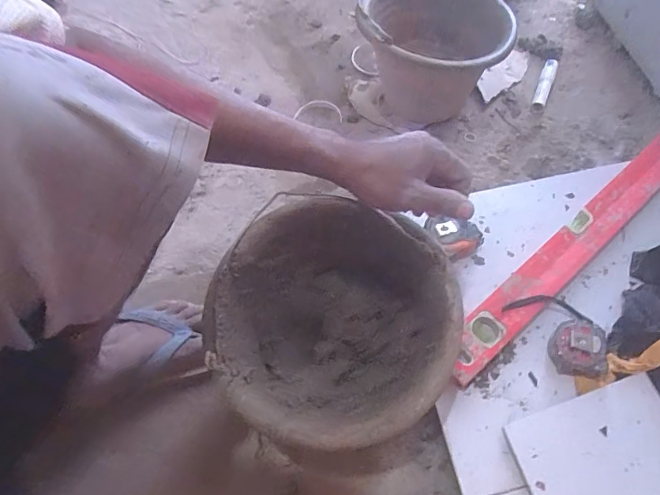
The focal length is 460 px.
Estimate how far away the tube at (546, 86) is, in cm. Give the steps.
Opposite edges: (553, 58), (537, 108)
Actual size ≈ 10.1 cm
Size in the image = √((553 − 537)² + (108 − 58)²) = 52 px
Distance from the camera = focal length × actual size ÷ size in the image = 460 × 10.1 ÷ 52 = 89.3 cm
